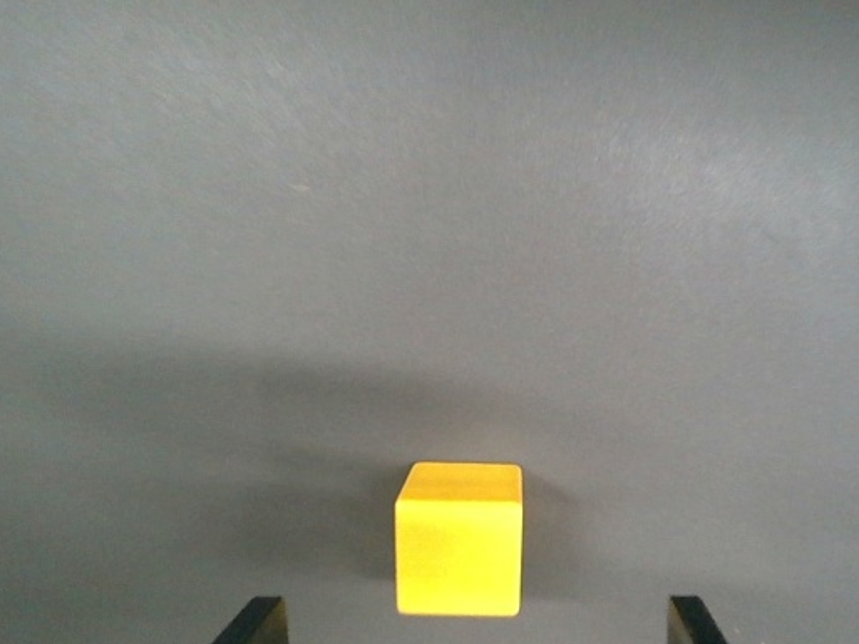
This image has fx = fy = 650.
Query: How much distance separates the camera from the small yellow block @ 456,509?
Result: 252 millimeters
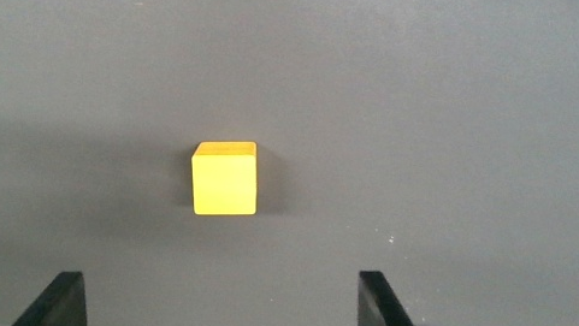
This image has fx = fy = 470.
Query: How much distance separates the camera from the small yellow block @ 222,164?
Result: 368 millimeters
